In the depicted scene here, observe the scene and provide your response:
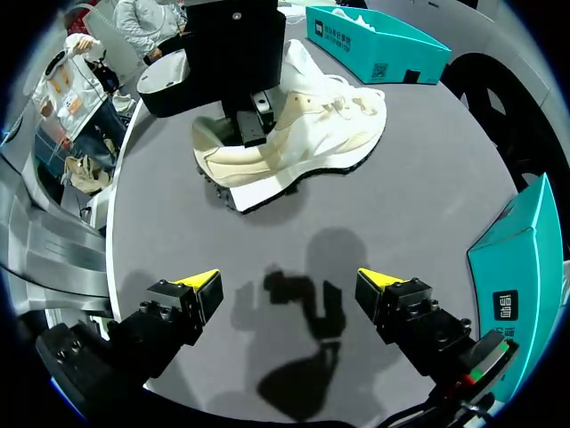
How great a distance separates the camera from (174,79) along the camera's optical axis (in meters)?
0.089

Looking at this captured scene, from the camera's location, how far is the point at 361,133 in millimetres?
223

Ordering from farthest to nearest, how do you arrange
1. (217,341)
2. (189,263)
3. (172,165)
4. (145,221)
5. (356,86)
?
(356,86) > (172,165) > (145,221) > (189,263) > (217,341)

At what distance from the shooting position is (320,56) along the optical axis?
0.405 metres

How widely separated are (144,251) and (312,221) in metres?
0.276

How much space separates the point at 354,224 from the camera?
0.764 ft

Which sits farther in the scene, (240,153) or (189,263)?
(189,263)

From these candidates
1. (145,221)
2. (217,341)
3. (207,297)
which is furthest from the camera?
(145,221)

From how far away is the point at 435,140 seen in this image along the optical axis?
0.274 m

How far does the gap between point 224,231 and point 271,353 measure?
17.3 cm

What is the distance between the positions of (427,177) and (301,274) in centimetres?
25.0

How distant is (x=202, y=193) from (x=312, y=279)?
20.1cm

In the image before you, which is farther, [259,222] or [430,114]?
[430,114]

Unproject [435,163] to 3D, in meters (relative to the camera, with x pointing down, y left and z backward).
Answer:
(-0.074, -0.258, -0.256)

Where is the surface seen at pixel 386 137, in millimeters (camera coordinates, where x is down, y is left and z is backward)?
(-116, -167, -281)

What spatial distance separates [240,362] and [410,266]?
0.839ft

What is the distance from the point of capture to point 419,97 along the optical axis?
0.324m

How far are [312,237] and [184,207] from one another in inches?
7.75

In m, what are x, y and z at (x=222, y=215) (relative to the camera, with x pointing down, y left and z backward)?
(0.014, 0.093, -0.252)

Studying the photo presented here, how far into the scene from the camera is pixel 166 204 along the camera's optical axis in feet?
0.879

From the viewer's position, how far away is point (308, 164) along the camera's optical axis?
232 millimetres

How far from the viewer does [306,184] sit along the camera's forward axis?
25.9cm
